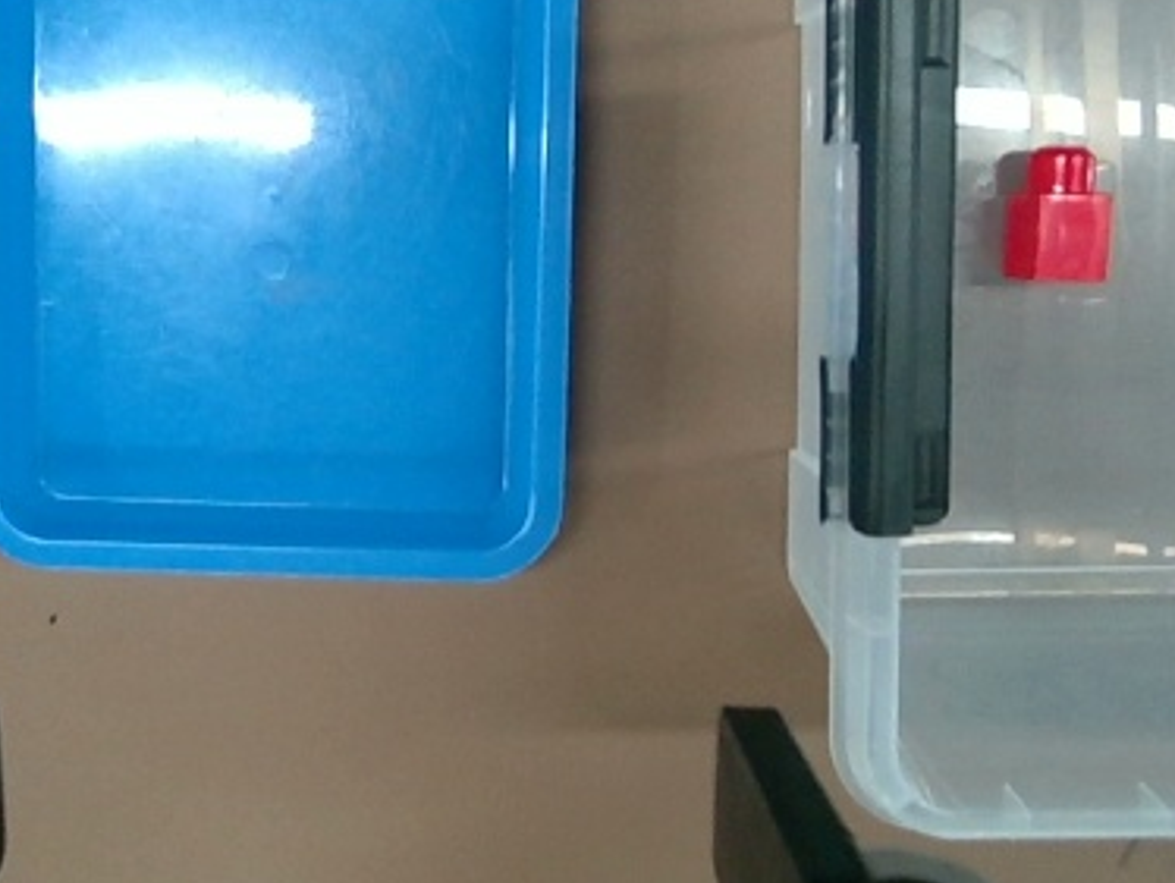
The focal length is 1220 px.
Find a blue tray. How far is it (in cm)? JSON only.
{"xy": [274, 29], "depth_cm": 54.2}
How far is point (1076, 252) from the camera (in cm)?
50.3
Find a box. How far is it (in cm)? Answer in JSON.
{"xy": [1110, 548], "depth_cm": 55.3}
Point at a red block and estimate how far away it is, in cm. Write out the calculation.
Pixel: (1063, 218)
Edge pixels: (1057, 149), (1057, 281)
Size in pixels = 281 − 149 = 132 px
Actual size ≈ 5.5 cm
Distance = focal length × actual size / size in pixels = 1220 × 5.5 / 132 = 50.8 cm
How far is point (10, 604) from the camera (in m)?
0.569
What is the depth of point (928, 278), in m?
0.372
